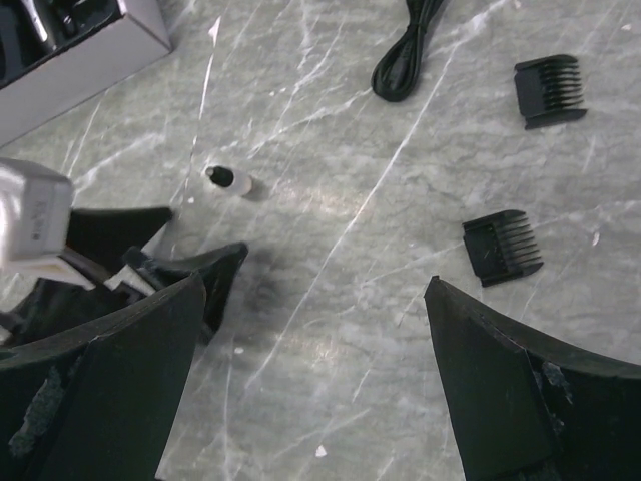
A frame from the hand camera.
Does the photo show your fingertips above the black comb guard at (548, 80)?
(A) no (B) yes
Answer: A
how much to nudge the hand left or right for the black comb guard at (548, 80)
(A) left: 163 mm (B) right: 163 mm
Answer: B
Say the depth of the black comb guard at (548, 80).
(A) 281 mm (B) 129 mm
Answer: A
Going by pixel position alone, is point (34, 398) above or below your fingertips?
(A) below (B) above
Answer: A
